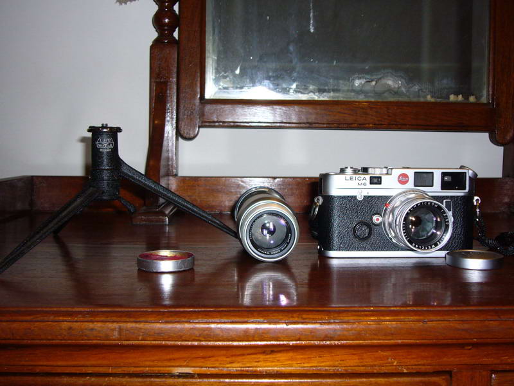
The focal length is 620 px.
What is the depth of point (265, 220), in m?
0.546
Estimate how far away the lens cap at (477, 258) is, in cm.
51.4
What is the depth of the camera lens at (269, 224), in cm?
57.4
